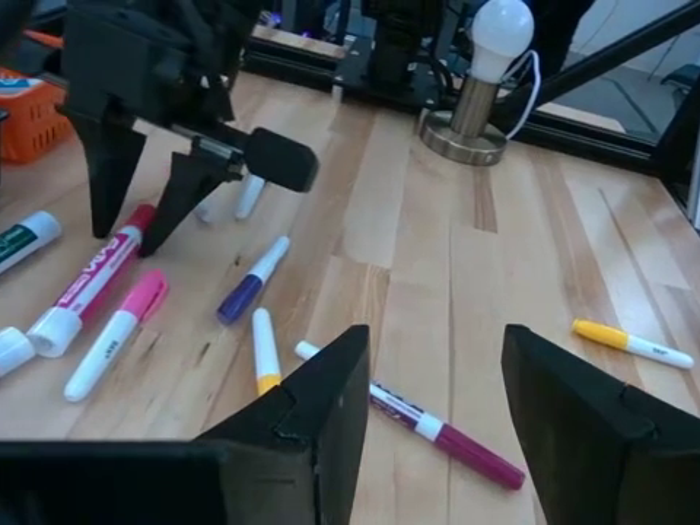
Input: Robot self-check: advance 63cm in gripper direction; still short of the lamp at column 460, row 136?
Output: Nope
Input: Robot, how far up or down in your own frame do you need to shift to line up with the lamp at column 460, row 136 in centimeters?
Output: up: 1.4
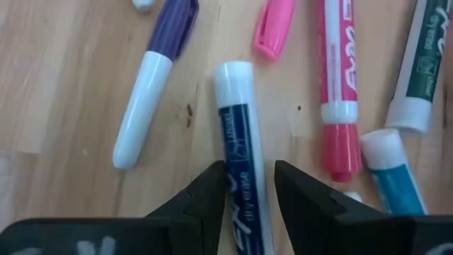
Input: Robot, how far up or down in your own frame do you need to shift to line up with the blue marker at column 381, row 142 in centimeters?
Output: up: 1.1
